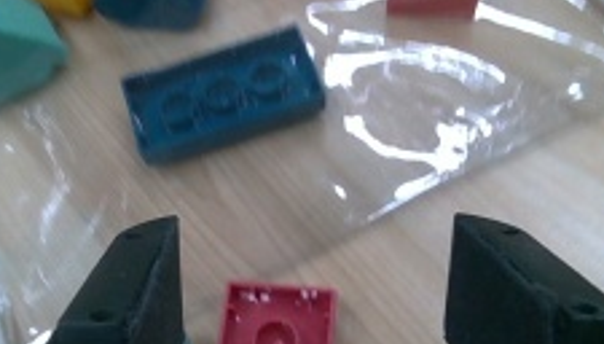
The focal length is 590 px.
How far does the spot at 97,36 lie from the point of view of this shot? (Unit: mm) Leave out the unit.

227

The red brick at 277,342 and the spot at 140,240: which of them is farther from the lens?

red brick at 277,342

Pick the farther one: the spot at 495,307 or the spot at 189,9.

spot at 189,9

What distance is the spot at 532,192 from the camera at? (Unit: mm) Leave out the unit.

187

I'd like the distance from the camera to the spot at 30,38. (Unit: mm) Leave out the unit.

202

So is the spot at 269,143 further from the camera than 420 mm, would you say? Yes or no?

no

